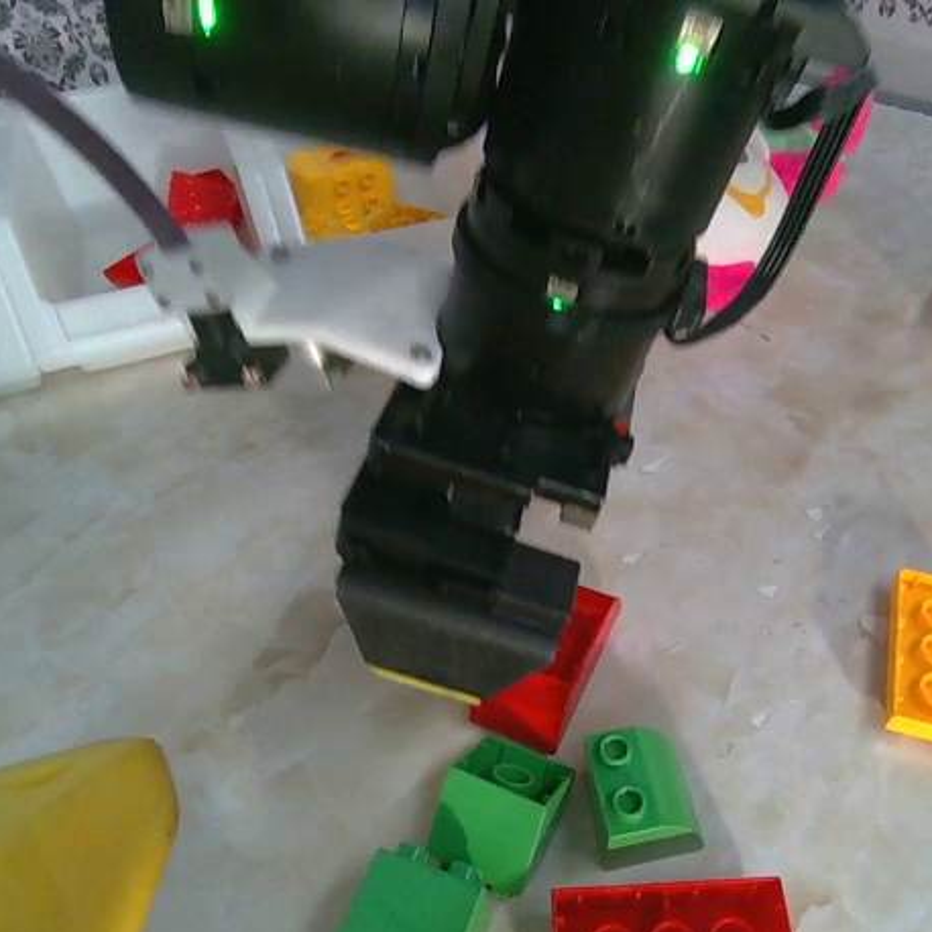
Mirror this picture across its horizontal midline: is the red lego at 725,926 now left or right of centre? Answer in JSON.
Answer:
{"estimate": "right"}
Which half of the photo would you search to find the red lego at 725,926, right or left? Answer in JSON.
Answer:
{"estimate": "right"}
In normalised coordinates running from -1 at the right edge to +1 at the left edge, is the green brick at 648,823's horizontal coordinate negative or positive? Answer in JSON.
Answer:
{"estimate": "negative"}
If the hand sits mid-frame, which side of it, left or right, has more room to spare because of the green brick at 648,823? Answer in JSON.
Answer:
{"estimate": "left"}
